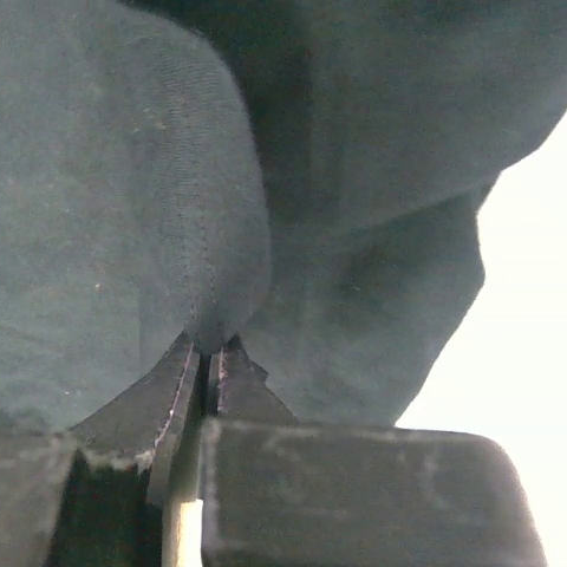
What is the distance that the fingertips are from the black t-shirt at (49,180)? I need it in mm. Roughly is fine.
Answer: roughly 73 mm
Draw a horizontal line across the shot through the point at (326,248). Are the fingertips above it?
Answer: no
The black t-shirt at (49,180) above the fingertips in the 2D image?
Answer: yes
